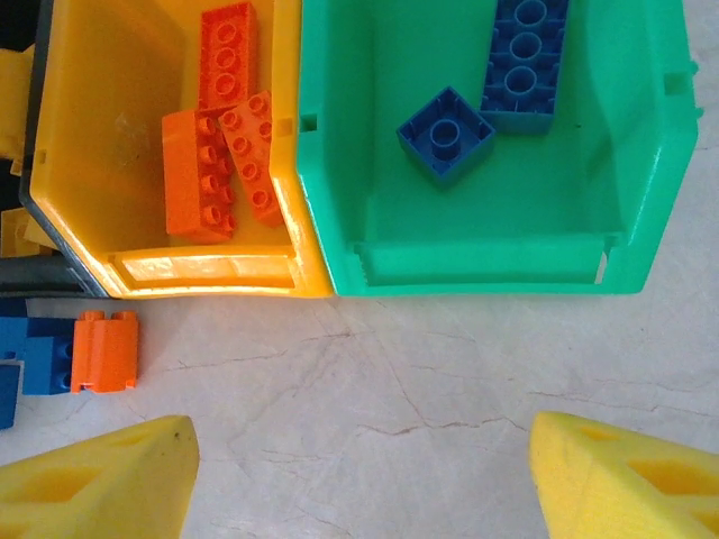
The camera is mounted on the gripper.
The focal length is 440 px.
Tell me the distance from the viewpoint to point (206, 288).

Approximately 20.7 centimeters.

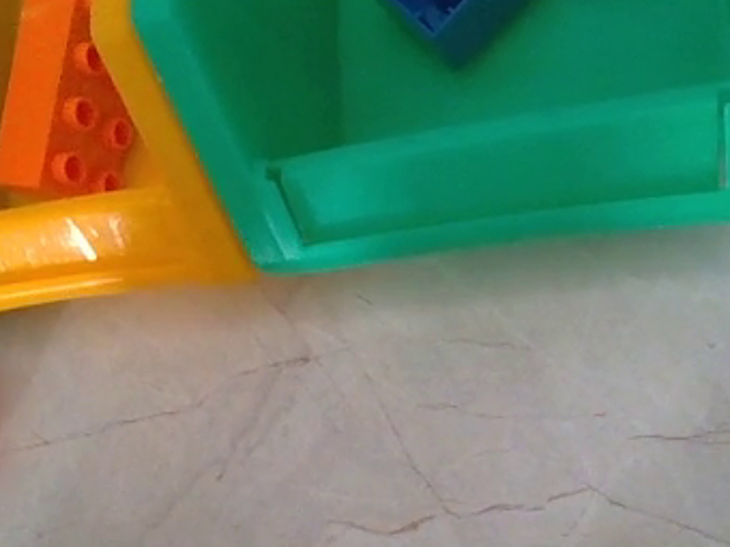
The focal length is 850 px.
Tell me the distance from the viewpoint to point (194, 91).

Approximately 17.7 centimeters.

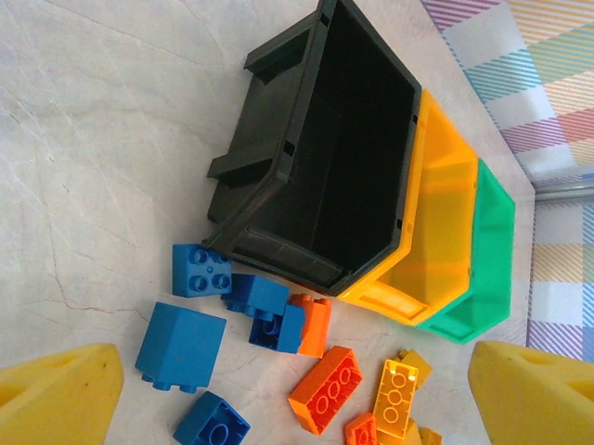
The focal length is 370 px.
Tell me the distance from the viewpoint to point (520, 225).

Approximately 72.0 centimeters.

